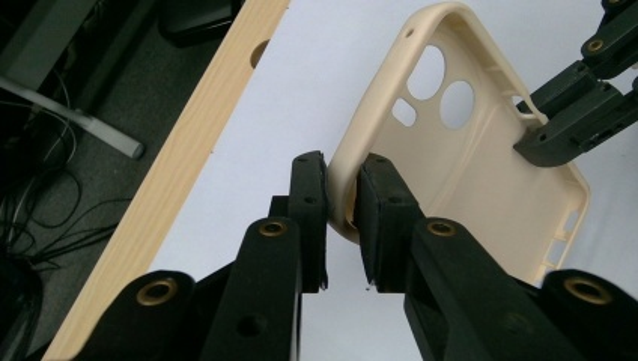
> Could you estimate how far pixel <539, 136> is from the camera (mm)? Tell me briefly.
Approximately 147 mm.
> Can you see the case? Yes or no?
Yes.
> the depth at pixel <53, 203> (mm)? Tell me briefly.
1380 mm.
